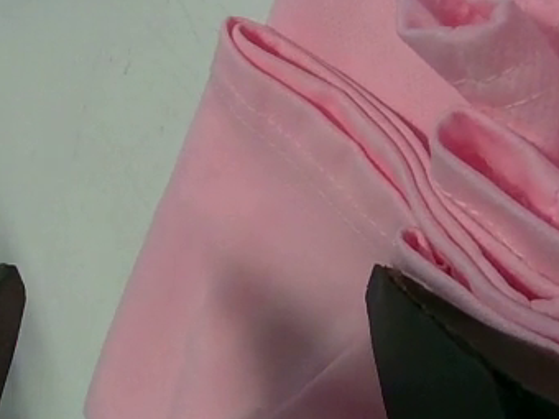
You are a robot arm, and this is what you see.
Tell me the distance between the camera and the point at (495, 18). Don't use digits.
Answer: twelve centimetres
What is the distance between the camera and the point at (418, 350)? Don't use digits.
Answer: twelve centimetres
Can you tell me which is farther away, the point at (122, 124) or the point at (308, 168)?
Answer: the point at (122, 124)
Looking at this photo, what's the depth of the point at (132, 257)? Don't use digits.
Answer: twenty-six centimetres
which of the point at (222, 10) and the point at (124, 173) does the camera see from farther away
Answer: the point at (124, 173)
